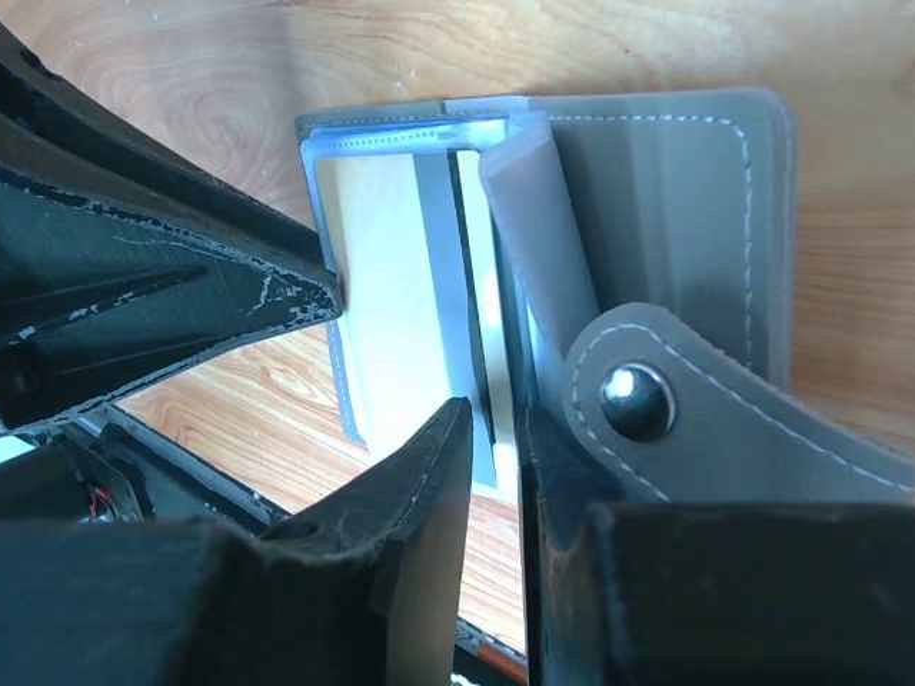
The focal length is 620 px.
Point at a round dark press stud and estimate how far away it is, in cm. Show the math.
Pixel: (635, 392)
Edges: (619, 366), (655, 439)
Span in pixels = √((655 - 619)² + (439 - 366)²) = 81 px
Actual span ≈ 1.2 cm
Distance = focal length · actual span / span in pixels = 620 · 1.2 / 81 = 9.2 cm
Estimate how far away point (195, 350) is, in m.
0.15
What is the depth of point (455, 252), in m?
0.14
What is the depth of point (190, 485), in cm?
36.1
